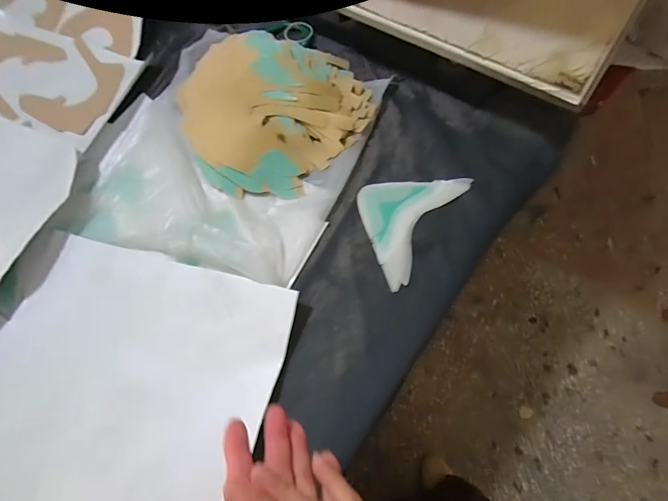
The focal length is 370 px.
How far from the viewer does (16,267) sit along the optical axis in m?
0.503

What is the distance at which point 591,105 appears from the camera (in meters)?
1.324

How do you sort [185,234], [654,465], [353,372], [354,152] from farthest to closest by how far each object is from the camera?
[654,465], [354,152], [185,234], [353,372]

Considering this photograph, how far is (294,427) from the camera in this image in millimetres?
301

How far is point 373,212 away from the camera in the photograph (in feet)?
1.764

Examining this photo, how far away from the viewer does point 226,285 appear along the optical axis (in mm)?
488

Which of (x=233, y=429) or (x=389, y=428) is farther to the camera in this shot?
(x=389, y=428)

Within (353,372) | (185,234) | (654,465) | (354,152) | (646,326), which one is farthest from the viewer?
(646,326)

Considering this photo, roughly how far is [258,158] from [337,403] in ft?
1.163

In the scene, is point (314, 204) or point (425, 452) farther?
point (425, 452)

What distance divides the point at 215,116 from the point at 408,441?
3.379 feet

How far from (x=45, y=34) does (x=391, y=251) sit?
2.425 ft

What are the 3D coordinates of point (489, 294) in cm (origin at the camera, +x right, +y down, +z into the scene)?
(52.3, 14.8, 124.4)

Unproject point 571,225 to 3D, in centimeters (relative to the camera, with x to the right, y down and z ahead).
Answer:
(85.6, -8.8, 132.9)

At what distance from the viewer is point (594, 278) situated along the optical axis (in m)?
1.274

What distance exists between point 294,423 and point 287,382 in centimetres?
15.3

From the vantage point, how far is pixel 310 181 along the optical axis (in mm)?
563

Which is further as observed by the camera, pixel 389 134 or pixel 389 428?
pixel 389 428

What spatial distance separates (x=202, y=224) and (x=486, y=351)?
40.05 inches

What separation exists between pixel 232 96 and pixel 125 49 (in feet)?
0.982

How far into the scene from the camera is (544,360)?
117.1 cm

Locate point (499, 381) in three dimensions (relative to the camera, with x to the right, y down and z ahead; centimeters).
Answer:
(51.9, 41.0, 115.6)

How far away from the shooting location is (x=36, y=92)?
0.633 m
